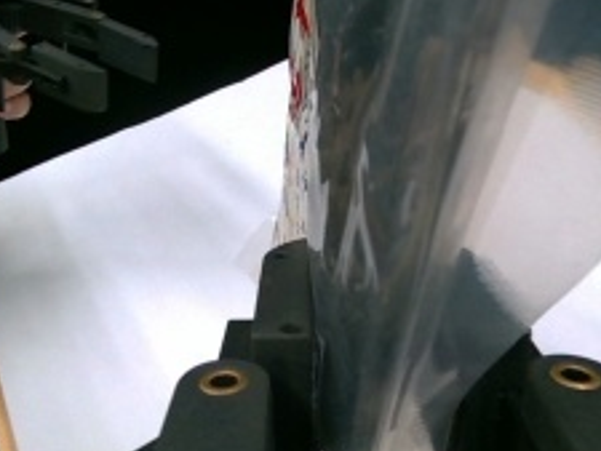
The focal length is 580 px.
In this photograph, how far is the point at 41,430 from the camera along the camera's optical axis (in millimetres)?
350

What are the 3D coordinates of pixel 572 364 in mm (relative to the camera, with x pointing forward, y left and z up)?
(73, -35, -18)

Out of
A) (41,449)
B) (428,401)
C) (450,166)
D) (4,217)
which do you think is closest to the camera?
(450,166)

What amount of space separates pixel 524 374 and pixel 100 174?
53.7 centimetres

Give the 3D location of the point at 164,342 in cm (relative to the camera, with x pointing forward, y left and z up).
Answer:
(38.5, 9.0, -7.8)

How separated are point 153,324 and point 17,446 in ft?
0.358

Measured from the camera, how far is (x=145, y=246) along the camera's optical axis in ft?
1.530

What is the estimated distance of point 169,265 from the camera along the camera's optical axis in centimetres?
44.5

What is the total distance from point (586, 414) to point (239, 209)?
0.427m

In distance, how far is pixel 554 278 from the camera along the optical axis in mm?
58

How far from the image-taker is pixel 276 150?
0.538 metres

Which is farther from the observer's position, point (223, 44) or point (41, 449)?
point (223, 44)

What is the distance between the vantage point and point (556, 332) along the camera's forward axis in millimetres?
339

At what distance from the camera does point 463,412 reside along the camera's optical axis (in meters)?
0.075

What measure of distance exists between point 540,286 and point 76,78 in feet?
0.942

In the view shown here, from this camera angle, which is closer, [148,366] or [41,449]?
[41,449]

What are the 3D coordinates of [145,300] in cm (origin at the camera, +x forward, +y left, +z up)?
(41.9, 11.1, -5.4)

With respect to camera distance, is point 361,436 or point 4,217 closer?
point 361,436

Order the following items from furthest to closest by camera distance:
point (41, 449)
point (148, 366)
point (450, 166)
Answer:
point (148, 366), point (41, 449), point (450, 166)

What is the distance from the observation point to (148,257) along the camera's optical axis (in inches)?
17.95

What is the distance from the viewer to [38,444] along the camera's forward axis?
0.343 meters

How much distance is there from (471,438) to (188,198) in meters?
0.447

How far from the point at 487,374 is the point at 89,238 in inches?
18.02
